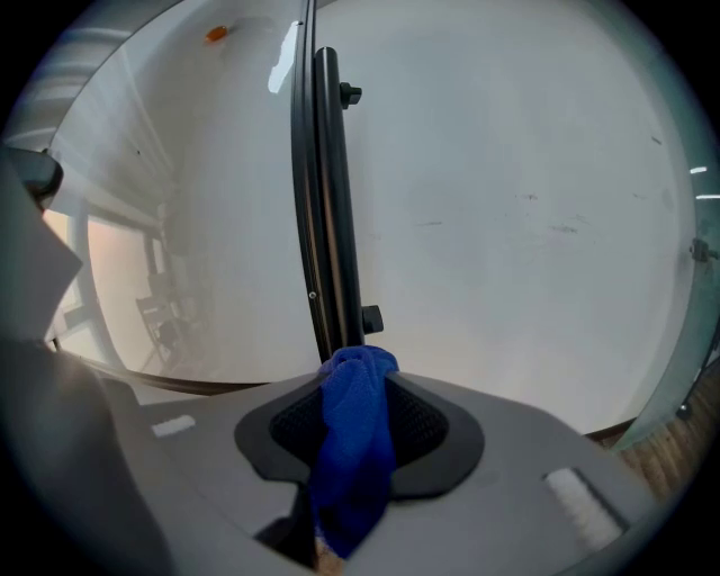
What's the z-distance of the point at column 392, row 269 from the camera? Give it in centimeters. I'd say 14.7 centimeters.
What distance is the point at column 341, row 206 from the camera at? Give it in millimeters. Close to 107 millimeters.
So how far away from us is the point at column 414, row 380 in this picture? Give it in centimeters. 8.6 centimeters.
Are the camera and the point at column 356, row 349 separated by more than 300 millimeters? no
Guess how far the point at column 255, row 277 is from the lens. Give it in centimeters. 12.2 centimeters, roughly.
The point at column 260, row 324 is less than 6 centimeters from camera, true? no
